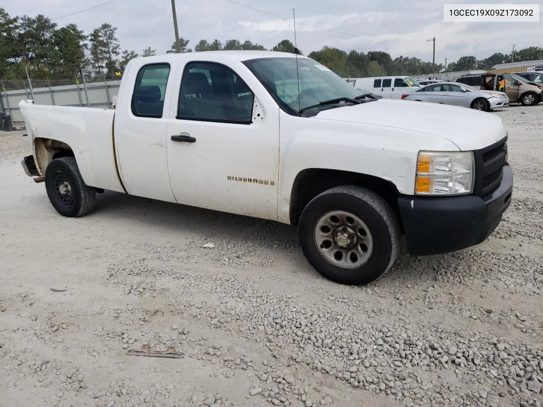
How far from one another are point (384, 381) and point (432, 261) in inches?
67.3

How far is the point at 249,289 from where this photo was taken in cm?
369

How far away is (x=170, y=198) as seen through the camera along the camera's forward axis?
4.61m

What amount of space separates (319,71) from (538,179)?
378 centimetres

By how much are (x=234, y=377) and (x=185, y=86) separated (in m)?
2.78

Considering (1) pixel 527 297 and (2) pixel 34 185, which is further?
(2) pixel 34 185

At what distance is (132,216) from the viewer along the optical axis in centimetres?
570

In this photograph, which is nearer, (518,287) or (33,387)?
(33,387)

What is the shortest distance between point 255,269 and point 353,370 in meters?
1.57

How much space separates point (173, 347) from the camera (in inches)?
117

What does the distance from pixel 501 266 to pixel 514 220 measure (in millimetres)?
1237

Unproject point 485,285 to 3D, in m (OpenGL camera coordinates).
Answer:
(1.69, -0.65, -3.54)

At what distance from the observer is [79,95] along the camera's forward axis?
19.2 meters

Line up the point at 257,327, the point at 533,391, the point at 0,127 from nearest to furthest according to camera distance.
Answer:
the point at 533,391 < the point at 257,327 < the point at 0,127

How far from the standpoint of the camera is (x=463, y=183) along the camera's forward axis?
319cm

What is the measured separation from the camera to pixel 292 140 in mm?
3623

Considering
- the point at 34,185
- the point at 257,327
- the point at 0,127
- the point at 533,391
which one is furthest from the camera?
the point at 0,127

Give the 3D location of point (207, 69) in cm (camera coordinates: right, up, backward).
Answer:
(-61, 126, -422)

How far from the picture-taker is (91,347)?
2994 millimetres

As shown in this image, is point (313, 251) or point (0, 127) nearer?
point (313, 251)

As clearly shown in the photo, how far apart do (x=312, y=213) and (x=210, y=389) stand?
5.27 ft

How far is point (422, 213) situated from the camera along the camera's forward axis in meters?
3.17

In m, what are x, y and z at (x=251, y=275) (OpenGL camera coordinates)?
(-0.18, -0.63, -3.94)
